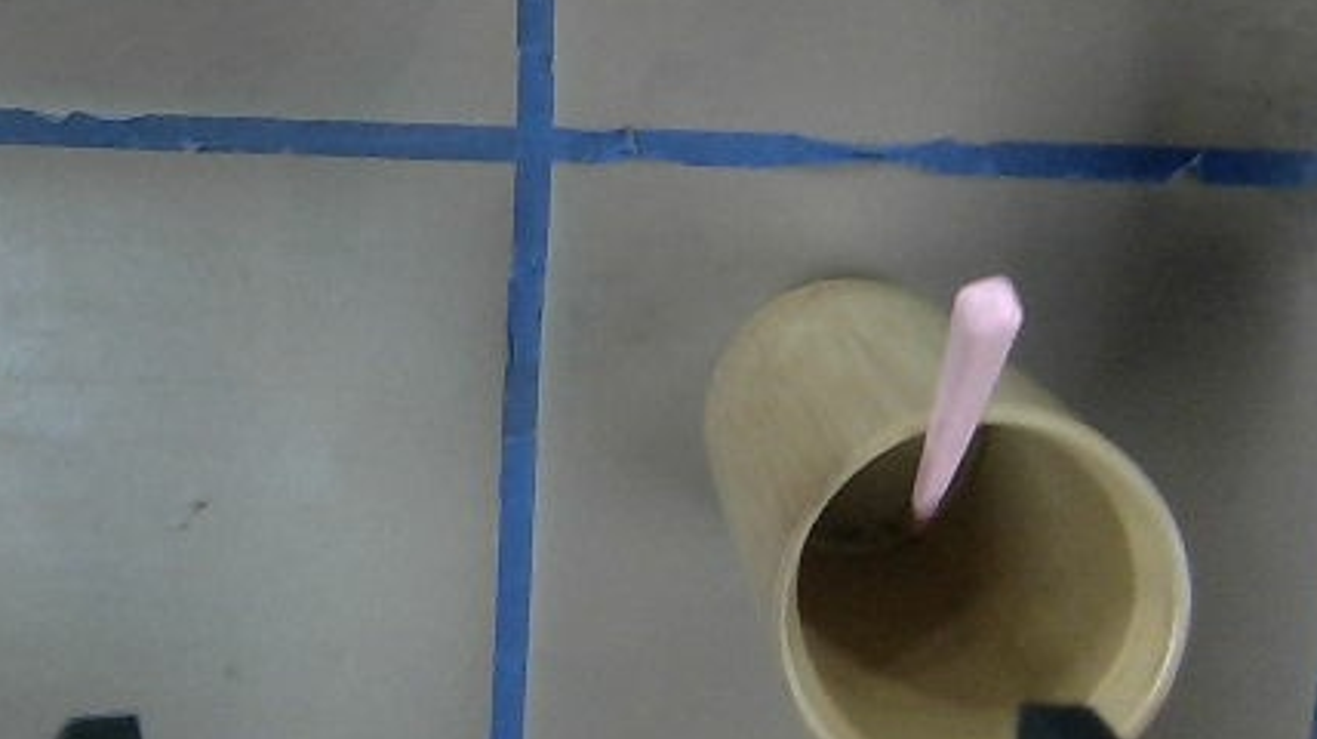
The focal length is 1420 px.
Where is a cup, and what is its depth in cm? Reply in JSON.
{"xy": [1044, 589], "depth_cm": 32.0}
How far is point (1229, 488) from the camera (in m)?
0.399
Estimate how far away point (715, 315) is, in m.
0.399
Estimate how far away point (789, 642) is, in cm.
28.8
